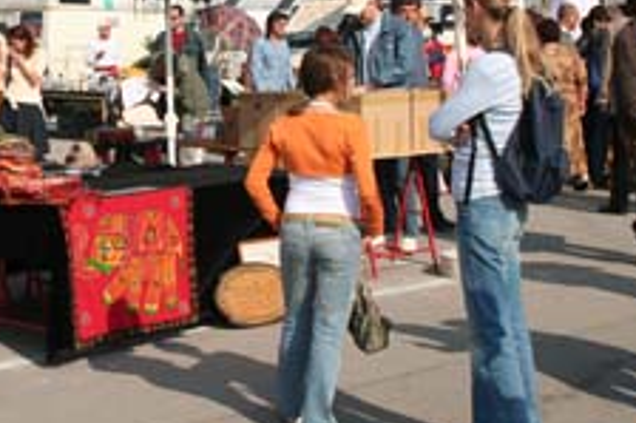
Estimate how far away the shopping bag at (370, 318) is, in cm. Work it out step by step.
Opposite edges: (356, 292), (389, 345)
Real size ~ 26.3 cm
Size in pixels = sqrt((389 - 356)**2 + (345 - 292)**2) = 62 px
Focal length ~ 1280 px
Distance from the camera = focal length * real size / size in pixels = 1280 * 26.3 / 62 = 543.0 cm
